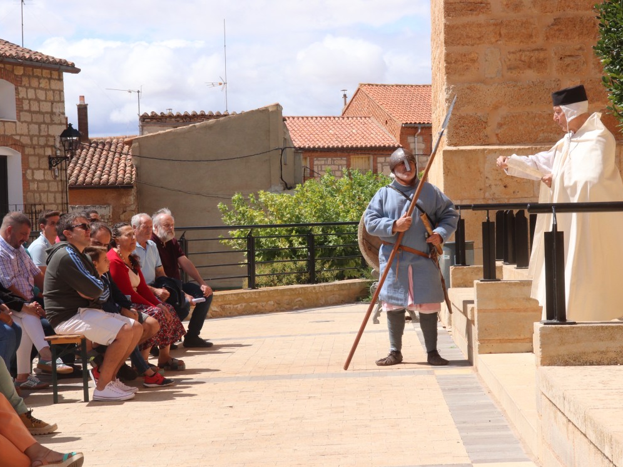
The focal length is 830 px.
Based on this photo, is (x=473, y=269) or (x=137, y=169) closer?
(x=473, y=269)

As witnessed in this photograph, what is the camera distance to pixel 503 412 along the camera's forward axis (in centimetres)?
535

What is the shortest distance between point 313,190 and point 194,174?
15277 millimetres

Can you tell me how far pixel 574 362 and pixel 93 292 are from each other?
158 inches

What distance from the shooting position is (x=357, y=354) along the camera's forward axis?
8.34m

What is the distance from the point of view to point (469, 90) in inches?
384

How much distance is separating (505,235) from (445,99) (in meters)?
2.83

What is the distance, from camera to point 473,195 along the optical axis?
9639 mm

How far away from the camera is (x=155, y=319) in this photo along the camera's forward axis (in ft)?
25.7

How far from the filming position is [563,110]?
5820mm

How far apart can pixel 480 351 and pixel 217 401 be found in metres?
2.12

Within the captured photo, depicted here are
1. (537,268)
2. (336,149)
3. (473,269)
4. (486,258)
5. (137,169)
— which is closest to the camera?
(537,268)

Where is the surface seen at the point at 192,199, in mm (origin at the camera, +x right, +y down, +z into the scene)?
(-4748, -1371, 33092)

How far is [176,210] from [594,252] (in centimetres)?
2867

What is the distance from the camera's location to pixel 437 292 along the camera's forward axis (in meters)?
7.31

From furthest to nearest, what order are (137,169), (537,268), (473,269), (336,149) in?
(336,149)
(137,169)
(473,269)
(537,268)

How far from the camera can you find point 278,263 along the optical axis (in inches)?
605

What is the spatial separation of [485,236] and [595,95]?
3.60 meters

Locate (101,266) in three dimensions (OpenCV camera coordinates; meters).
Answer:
(-1.77, 0.28, 7.00)

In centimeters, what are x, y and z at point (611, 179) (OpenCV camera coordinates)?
(198, -36, 544)

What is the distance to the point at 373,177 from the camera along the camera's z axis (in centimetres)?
1957

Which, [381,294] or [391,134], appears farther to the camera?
[391,134]

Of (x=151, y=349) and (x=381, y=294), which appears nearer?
(x=381, y=294)
